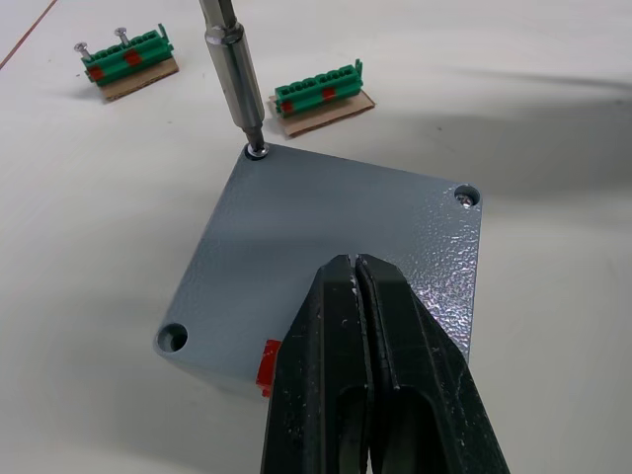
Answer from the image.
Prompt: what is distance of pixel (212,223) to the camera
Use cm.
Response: 11.2 cm

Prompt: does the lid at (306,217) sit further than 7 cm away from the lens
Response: yes

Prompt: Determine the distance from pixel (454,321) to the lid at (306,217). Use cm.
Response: 4.8 cm

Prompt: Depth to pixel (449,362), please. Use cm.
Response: 6.4 cm

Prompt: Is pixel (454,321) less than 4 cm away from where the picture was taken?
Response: no

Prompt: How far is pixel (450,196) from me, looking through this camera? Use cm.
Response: 11.6 cm

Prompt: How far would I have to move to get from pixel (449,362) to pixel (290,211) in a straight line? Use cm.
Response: 6.3 cm

